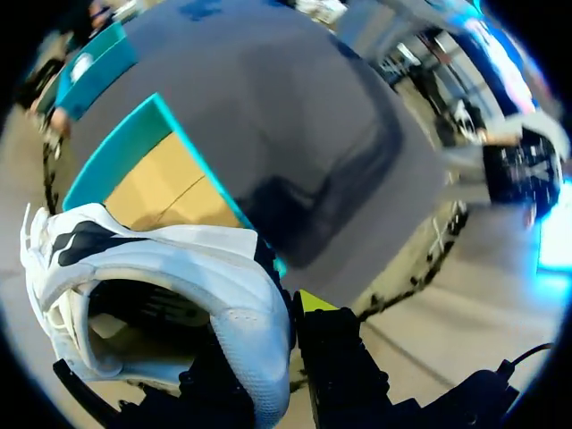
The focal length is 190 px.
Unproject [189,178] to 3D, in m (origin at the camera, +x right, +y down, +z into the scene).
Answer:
(-0.198, -0.085, 0.354)

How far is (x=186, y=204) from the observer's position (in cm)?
35.4

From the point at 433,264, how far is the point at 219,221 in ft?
6.50

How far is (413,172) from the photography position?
468mm

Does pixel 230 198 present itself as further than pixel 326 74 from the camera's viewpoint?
No

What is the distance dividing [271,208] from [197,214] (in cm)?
15.5

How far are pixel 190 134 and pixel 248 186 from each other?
0.611 ft

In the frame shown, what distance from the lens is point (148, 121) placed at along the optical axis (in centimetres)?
25.6

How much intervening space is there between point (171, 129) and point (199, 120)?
0.07 m

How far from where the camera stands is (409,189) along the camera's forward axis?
46.3 centimetres

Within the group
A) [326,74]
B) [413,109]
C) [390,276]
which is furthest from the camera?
[413,109]

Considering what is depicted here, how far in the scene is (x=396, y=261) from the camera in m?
1.32

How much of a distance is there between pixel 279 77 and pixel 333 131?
210 mm

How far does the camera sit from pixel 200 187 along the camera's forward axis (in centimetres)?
35.9

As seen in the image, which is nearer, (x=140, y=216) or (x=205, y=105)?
(x=140, y=216)

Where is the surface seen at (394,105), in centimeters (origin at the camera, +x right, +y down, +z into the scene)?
(36.3, -37.3, 46.4)

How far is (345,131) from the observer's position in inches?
16.75

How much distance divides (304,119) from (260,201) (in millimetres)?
225

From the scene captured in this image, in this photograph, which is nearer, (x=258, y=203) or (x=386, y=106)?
(x=258, y=203)

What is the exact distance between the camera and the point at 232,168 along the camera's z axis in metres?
0.38

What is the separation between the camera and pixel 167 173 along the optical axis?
0.34m

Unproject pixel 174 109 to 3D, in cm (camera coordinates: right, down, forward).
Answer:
(-27.0, -26.9, 34.9)

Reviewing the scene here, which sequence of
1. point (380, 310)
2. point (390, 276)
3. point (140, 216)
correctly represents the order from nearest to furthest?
point (140, 216)
point (380, 310)
point (390, 276)
